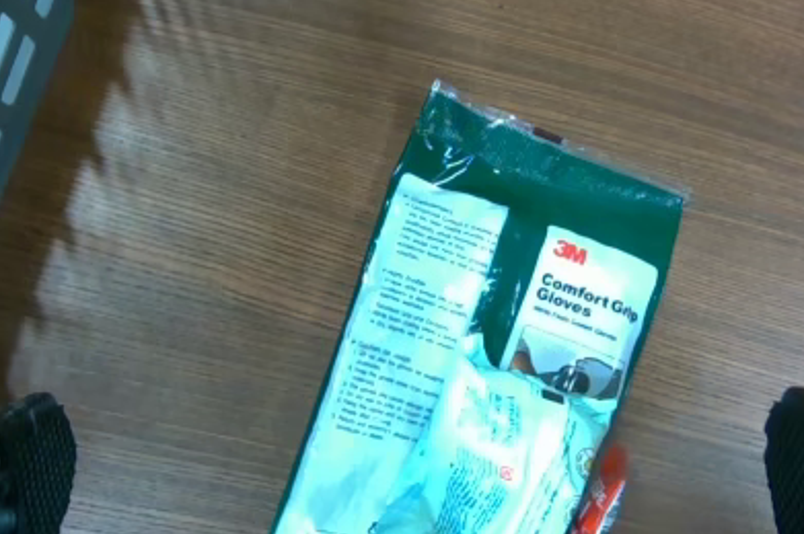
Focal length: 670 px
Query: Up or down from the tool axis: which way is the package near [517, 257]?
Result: Down.
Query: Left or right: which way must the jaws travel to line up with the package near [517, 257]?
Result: Right.
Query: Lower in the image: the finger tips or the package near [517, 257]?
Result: The finger tips.
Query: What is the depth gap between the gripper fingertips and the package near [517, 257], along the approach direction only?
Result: 0.19 meters.
